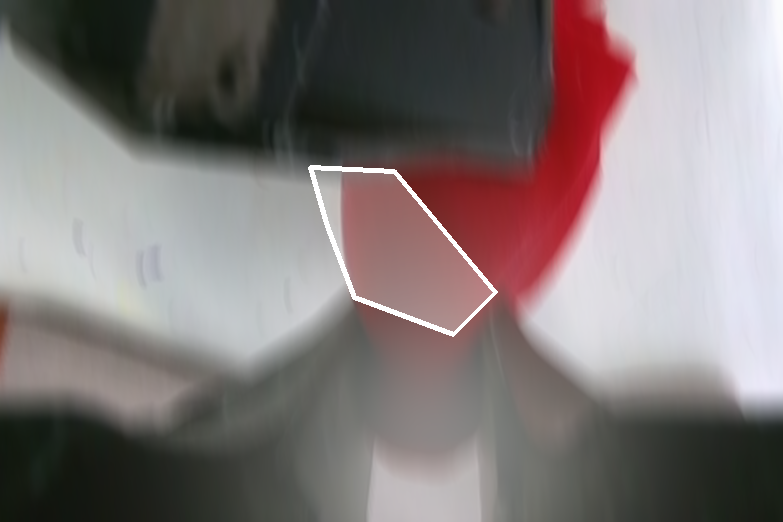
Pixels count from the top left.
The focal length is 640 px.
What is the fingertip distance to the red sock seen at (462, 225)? That's about 4.3 cm.
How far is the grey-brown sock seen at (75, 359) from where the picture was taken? Estimated at 14.9 cm.
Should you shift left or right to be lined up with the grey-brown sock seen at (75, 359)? From what I can see, left.
